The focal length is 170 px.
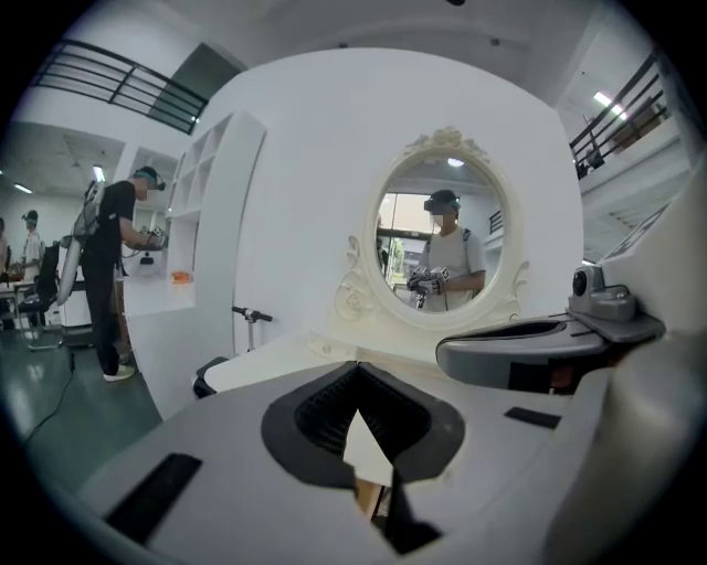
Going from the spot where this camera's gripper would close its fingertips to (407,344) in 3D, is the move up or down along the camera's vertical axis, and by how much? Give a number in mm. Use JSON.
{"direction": "down", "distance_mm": 154}

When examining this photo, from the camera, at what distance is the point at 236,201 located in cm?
79.3

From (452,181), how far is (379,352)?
62.3 centimetres

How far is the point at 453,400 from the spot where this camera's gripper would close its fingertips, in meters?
0.45

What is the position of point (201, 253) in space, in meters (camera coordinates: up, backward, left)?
(0.135, -0.671, 0.792)

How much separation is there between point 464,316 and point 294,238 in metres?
0.73

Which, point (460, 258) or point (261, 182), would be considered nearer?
point (460, 258)

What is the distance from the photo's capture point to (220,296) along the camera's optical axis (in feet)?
2.67

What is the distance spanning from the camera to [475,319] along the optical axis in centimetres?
45.5

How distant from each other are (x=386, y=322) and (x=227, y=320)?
95.3 centimetres

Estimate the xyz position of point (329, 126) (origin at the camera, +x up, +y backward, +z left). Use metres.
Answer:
(0.757, -0.647, 0.130)

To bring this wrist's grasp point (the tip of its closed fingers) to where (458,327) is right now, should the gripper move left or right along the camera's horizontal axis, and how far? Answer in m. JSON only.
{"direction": "right", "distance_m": 0.320}

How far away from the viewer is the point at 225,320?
859 mm

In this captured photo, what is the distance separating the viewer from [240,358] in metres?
0.41

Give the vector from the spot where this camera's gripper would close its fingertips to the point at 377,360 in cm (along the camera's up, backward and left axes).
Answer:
(-21.1, -40.1, -6.1)

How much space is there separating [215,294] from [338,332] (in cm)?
78.6

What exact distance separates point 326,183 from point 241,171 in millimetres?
587

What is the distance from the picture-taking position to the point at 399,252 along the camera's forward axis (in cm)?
58.1

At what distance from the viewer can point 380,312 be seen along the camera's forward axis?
57.3 centimetres

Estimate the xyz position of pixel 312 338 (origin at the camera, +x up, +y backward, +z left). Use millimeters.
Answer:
(-198, -532, 148)

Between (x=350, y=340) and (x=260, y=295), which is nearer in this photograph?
(x=350, y=340)

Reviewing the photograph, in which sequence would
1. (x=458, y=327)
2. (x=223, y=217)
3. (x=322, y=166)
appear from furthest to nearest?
(x=223, y=217), (x=322, y=166), (x=458, y=327)

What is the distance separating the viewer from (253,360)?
423 millimetres

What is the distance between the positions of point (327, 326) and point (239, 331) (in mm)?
741

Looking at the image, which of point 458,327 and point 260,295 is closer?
point 458,327

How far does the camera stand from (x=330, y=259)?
2.156 ft

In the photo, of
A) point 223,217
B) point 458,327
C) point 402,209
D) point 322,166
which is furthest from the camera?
point 223,217
